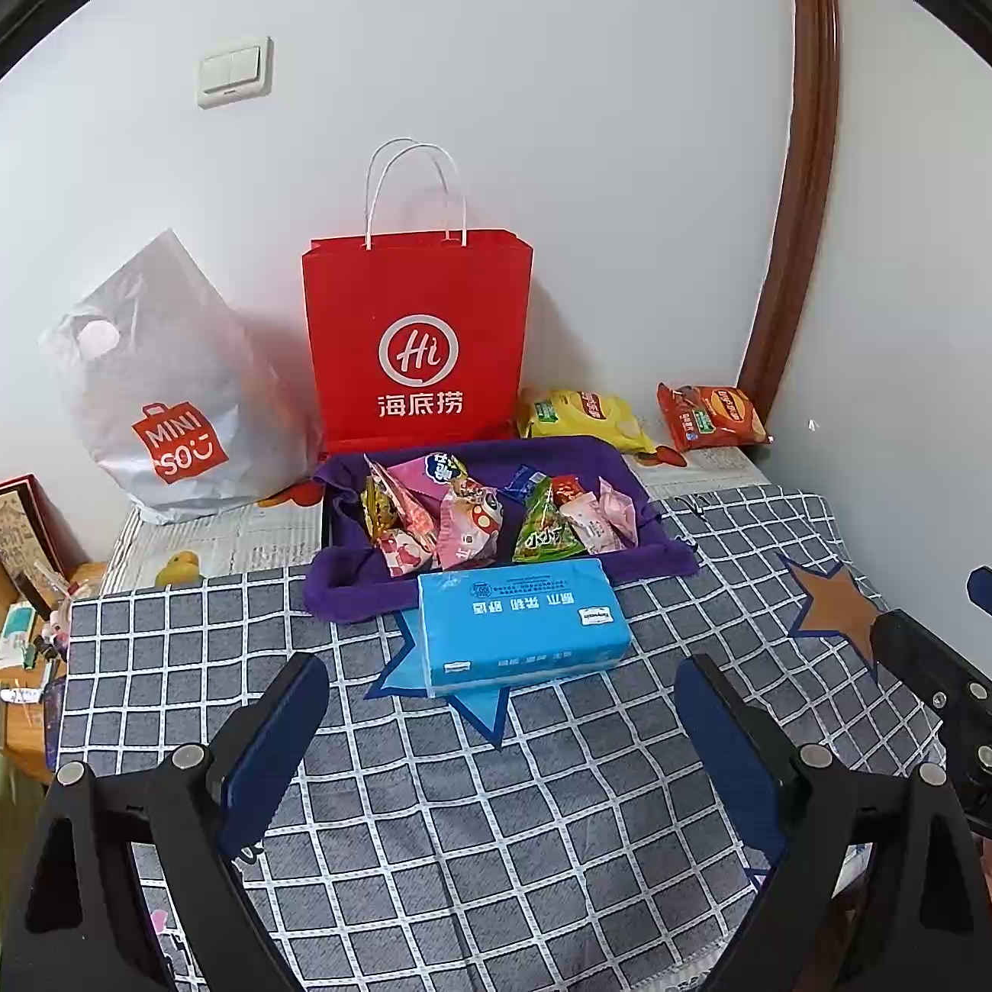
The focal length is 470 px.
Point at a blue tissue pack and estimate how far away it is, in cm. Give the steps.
Location: (522, 623)
Endpoints: (423, 635), (622, 616)
Size in pixels = √((622 - 423)² + (635 - 616)²) = 200 px
Real size ≈ 15.2 cm
Distance = focal length · real size / size in pixels = 470 · 15.2 / 200 = 35.7 cm
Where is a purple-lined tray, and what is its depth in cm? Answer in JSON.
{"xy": [350, 596], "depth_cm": 37.4}
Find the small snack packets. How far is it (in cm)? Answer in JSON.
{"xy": [480, 514], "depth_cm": 40.9}
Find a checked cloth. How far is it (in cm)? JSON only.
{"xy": [587, 802], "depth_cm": 28.5}
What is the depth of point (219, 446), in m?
0.419
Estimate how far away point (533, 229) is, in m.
0.505
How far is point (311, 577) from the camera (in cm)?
38.6
